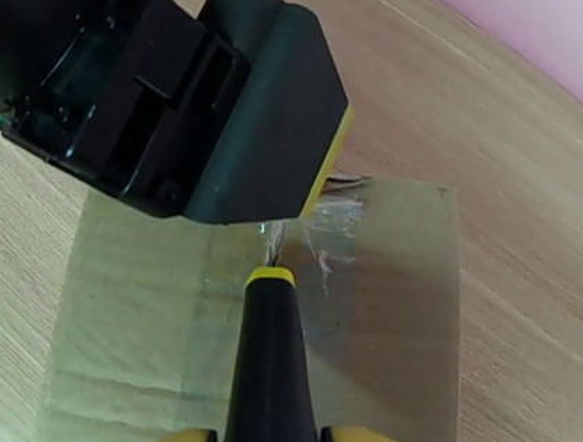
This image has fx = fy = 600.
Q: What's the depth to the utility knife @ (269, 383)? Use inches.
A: 3.6 in
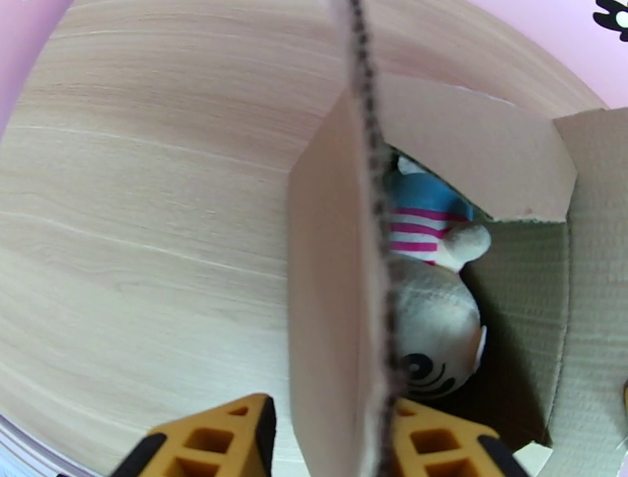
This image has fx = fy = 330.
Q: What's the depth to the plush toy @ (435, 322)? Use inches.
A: 7.0 in
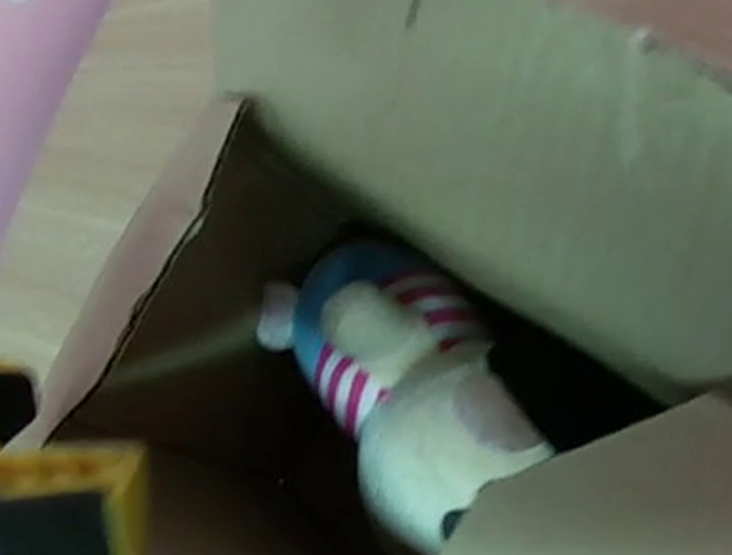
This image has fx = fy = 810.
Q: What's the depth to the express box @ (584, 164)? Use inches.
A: 6.6 in
